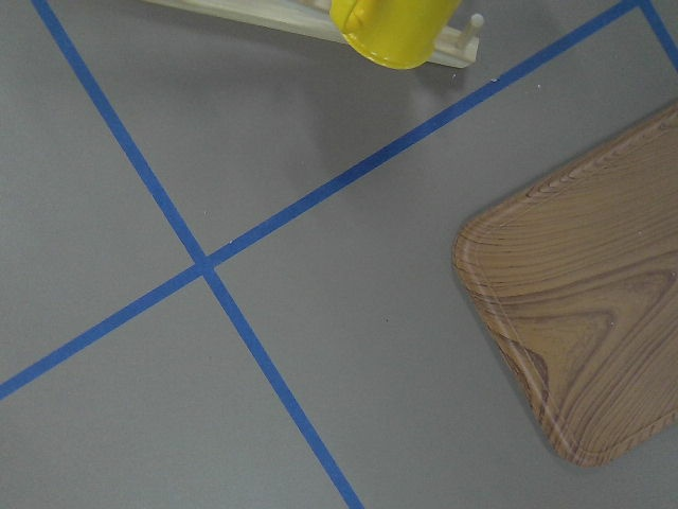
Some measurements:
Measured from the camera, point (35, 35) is 0.362 metres away.
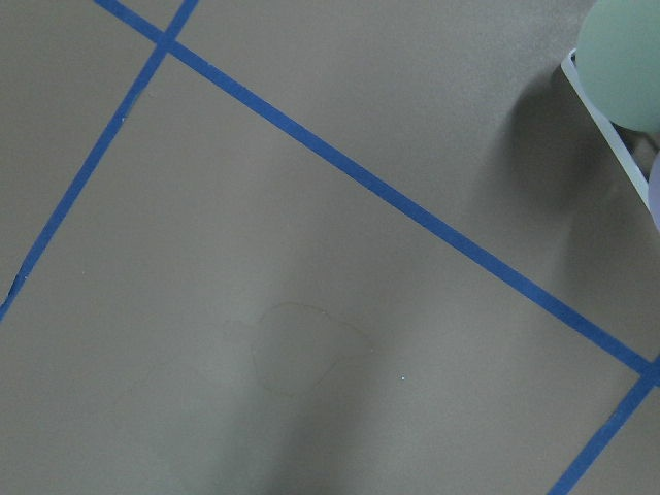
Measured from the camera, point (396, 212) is 0.322 metres away.
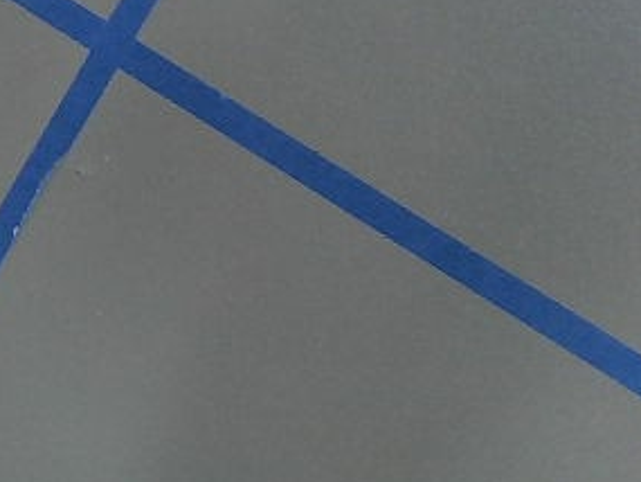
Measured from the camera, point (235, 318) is 0.308 metres away.
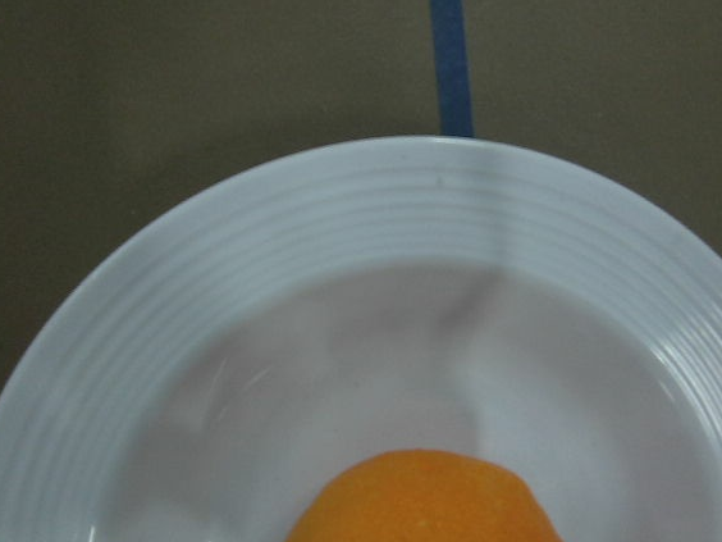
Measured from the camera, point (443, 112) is 0.179 metres away.
